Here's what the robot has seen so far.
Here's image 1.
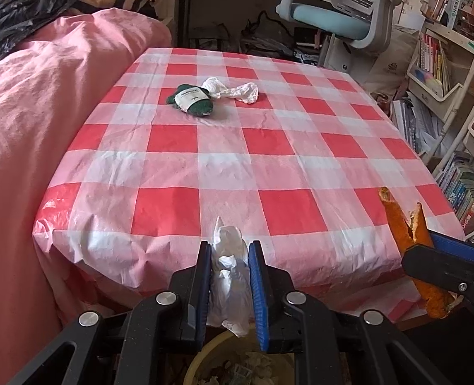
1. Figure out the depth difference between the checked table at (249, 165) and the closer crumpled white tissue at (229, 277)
Approx. 6.4 in.
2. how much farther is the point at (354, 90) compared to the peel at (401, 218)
Approx. 14.2 in.
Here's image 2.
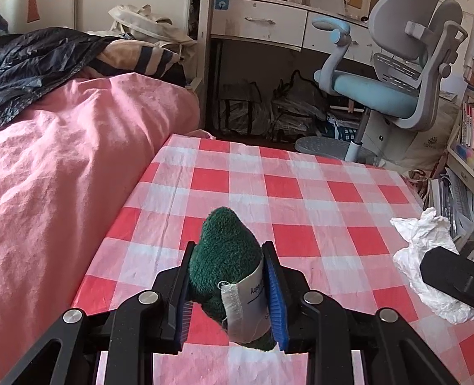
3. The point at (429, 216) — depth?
Approx. 3.7 in.
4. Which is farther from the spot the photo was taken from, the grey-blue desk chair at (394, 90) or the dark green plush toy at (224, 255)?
The grey-blue desk chair.
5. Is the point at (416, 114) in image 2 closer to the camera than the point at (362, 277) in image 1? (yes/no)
No.
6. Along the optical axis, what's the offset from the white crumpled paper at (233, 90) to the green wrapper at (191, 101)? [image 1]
Approx. -2.3 in.
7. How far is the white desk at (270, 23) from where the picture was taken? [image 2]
Approx. 36.0 in.
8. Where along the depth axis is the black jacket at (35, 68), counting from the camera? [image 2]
Approx. 17.9 in.
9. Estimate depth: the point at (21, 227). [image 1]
Approx. 6.5 in.
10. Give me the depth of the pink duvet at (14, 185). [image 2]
Approx. 9.0 in.
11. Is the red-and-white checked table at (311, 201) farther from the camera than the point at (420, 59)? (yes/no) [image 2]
No.
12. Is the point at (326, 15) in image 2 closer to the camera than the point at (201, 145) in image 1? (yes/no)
No.
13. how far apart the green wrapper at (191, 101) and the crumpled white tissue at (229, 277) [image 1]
Approx. 10.2 in.
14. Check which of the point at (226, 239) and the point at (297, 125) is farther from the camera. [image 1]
The point at (297, 125).
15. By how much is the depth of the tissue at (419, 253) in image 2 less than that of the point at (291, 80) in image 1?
14.2 in.
